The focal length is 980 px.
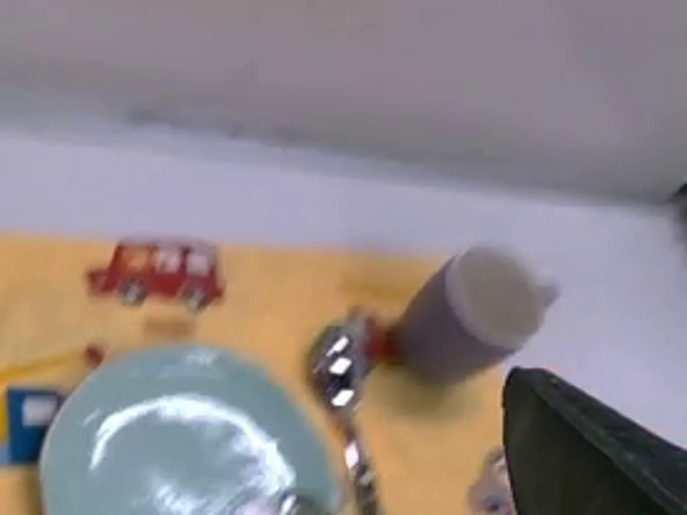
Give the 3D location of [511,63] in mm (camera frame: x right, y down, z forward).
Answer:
(137, -159, 814)

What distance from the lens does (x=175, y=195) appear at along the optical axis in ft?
2.395

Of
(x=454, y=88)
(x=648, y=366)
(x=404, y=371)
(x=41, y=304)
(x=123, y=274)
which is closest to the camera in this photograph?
(x=41, y=304)

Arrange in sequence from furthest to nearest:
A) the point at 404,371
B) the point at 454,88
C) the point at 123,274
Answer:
the point at 454,88 → the point at 404,371 → the point at 123,274

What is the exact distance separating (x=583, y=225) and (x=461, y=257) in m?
0.289

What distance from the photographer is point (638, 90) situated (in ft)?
2.919

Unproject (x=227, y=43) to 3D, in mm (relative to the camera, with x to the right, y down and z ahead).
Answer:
(-86, -157, 716)

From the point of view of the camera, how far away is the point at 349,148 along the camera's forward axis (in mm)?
845

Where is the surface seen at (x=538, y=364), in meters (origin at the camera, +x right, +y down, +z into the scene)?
(0.160, 0.089, 0.818)

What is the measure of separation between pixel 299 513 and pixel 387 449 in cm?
9.5

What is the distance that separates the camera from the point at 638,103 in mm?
906

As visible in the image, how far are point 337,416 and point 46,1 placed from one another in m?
0.348

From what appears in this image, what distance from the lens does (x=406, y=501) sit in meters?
0.686

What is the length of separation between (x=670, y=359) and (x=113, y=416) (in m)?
0.531

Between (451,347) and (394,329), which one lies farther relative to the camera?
(394,329)

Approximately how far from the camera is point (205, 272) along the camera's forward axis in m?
0.704

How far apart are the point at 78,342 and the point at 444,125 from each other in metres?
0.394

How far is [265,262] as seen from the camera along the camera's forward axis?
736 mm

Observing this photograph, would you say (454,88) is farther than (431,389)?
Yes

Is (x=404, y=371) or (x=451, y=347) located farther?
(x=404, y=371)

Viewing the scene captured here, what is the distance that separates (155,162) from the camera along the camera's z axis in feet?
2.417

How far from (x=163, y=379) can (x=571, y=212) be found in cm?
47.1

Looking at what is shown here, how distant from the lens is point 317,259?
0.762m
